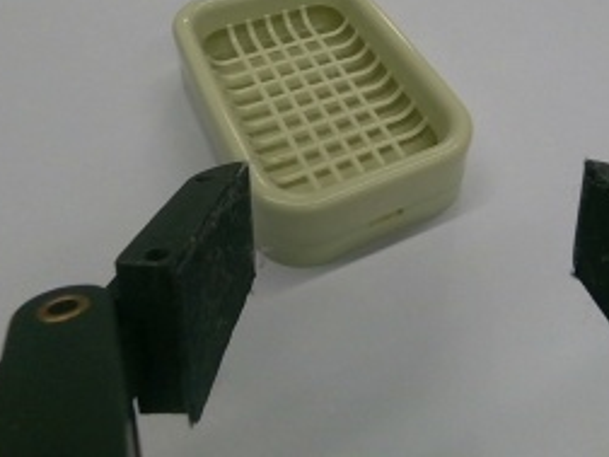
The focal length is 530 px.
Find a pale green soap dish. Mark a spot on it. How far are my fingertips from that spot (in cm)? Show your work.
Where the fingertips would meet: at (405, 202), depth ~ 11.4 cm
Pale green soap dish: at (327, 105), depth ~ 21.1 cm
Forward = object depth - fingertip depth = 21.1 - 11.4 = 9.7 cm
Right of the fingertips ~ -2.3 cm
Down from the fingertips ~ -3.2 cm
Total distance = sqrt(forward**2 + right**2 + down**2) = sqrt(9.7**2 + (-2.3)**2 + (-3.2)**2) = 10.5 cm
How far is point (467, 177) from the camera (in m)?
0.21
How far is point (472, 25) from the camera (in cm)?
27.6
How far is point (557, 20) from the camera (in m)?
0.28
